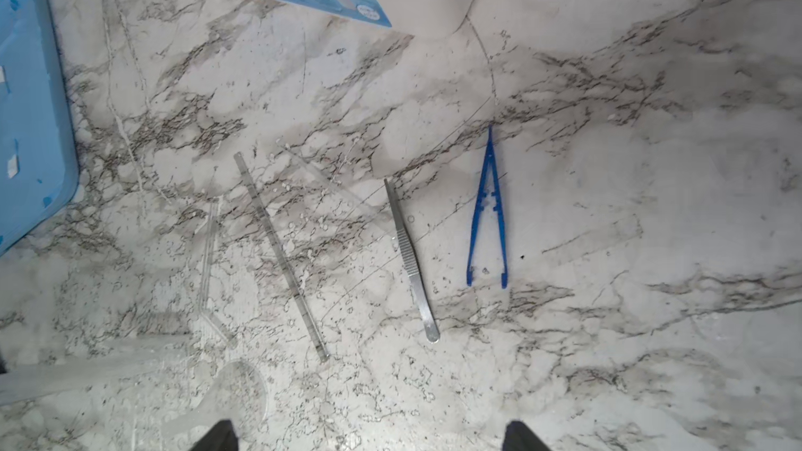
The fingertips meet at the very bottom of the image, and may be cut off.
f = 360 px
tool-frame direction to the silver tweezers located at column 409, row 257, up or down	down
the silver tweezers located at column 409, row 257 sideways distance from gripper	31 millimetres right
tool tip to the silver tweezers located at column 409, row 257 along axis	168 millimetres
